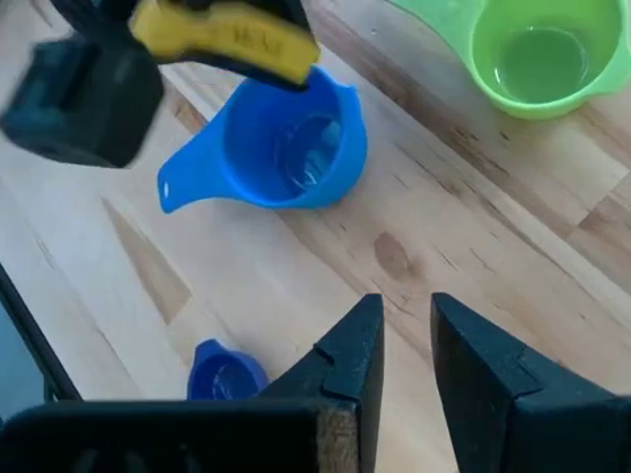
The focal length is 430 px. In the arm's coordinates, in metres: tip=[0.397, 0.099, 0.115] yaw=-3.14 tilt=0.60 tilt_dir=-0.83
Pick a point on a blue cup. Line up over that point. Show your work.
Blue cup: at (274, 157)
Going straight down, the gripper lands at: (491, 290)
Error right in the image ≈ -0.124 m
Error up in the image ≈ 0.077 m
Image right, in the arm's axes = (cos(yaw), sin(yaw)) = (cos(-3.14), sin(-3.14)) = (-1.000, -0.002)
Image up, in the arm's axes = (-sin(yaw), cos(yaw)) = (0.002, -1.000)
Move = error right * image right + error up * image up = -0.124 * (-1.000, -0.002) + 0.077 * (0.002, -1.000) = (0.124, -0.077) m
Goal = tip + move = (0.397, 0.099) + (0.124, -0.077) = (0.521, 0.022) m
Length of the move = sqrt(0.124^2 + (-0.077)^2) = 0.146 m
Already lined up (within 0.02 m)? 0.146 >= 0.02, so no
